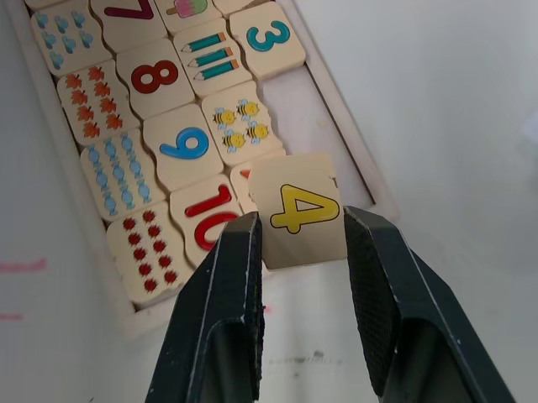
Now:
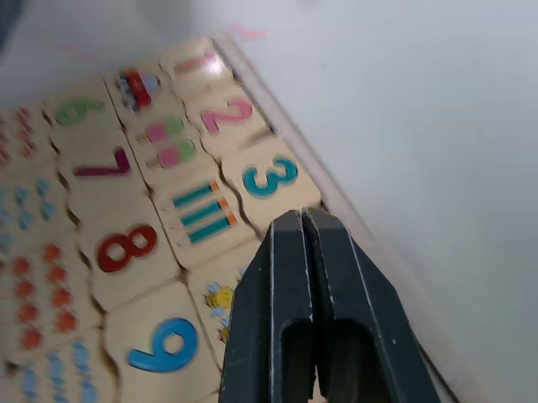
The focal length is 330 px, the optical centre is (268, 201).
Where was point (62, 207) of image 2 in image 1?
[99, 39]
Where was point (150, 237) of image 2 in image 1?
[173, 71]
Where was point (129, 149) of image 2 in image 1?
out of view
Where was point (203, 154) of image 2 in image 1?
[213, 8]
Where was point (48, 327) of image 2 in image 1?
[102, 124]
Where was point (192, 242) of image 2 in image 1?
[205, 78]
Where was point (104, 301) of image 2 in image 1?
[141, 113]
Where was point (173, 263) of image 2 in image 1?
[190, 91]
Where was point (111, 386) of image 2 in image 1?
[151, 164]
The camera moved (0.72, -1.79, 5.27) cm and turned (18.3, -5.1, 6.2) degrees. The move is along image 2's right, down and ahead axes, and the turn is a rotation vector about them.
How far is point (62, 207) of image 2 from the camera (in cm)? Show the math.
In image 1: (99, 39)
Lens distortion: small
Corrected for the turn = (99, 39) rotated by (-18.3, 5.1, -6.2) degrees = (138, 174)
Parallax in x = 138 − 62 = 76 px
Pixels from centre = 138 − 268 = -130 px
Depth = (focal length × move right − pixels from centre × move ahead) / parallax = (330 × 0.72 − (-130) × 5.27) / 76 = (237.6 − (-685.1)) / 76 = 922.7 / 76 = 12.1 cm
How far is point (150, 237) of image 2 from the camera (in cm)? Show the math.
In image 1: (173, 71)
Lens distortion: small
Corrected for the turn = (173, 71) rotated by (-18.3, 5.1, -6.2) degrees = (202, 192)
Parallax in x = 202 − 150 = 52 px
Pixels from centre = 202 − 268 = -66 px
Depth = (focal length × move right − pixels from centre × move ahead) / parallax = (330 × 0.72 − (-66) × 5.27) / 52 = (237.6 − (-347.82)) / 52 = 585.42 / 52 = 11.3 cm
